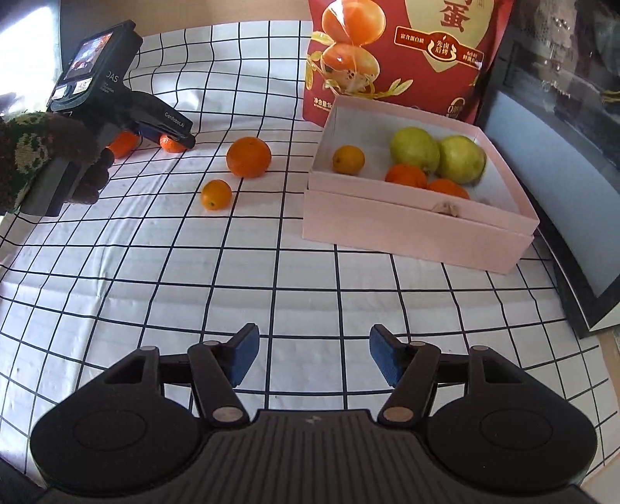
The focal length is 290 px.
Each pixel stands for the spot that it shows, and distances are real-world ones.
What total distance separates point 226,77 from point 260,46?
0.251ft

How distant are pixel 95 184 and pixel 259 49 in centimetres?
32.8

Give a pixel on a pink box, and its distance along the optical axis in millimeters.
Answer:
(407, 232), 219 millimeters

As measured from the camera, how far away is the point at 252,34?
0.342 meters

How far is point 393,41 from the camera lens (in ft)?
0.878

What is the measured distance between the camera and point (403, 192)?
7.67 inches

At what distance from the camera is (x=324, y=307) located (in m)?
0.204

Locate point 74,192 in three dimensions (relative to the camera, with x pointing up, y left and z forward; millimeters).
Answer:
(63, 219, 192)

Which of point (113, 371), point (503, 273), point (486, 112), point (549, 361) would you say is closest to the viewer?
point (113, 371)

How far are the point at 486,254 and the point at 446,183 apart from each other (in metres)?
0.077

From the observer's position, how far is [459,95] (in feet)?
0.969

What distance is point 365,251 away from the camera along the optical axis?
0.794ft

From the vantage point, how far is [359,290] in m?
0.216

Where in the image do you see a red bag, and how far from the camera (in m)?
[407, 50], 0.271 m

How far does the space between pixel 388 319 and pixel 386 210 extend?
8.0 centimetres

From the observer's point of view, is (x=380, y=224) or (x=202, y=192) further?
(x=202, y=192)

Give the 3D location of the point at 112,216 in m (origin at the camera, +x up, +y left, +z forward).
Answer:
(0.048, 0.219, 0.257)

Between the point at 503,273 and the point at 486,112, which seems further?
the point at 486,112

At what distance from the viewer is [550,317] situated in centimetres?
20.1

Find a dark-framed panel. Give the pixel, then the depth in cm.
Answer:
(543, 174), 24.0 cm
